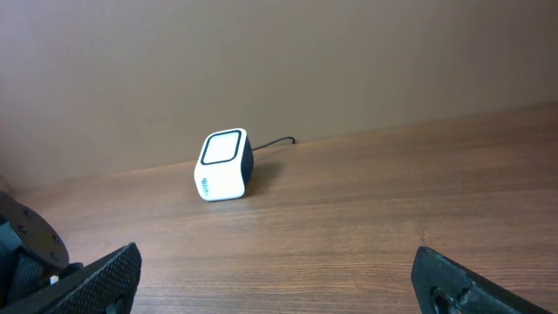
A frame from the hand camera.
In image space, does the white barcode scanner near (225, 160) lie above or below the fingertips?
The white barcode scanner near (225, 160) appears above the fingertips in the photo.

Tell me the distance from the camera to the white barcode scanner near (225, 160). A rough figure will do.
495 millimetres or so.

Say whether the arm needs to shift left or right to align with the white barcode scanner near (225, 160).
Easy: left.

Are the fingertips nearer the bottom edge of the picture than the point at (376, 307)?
No.

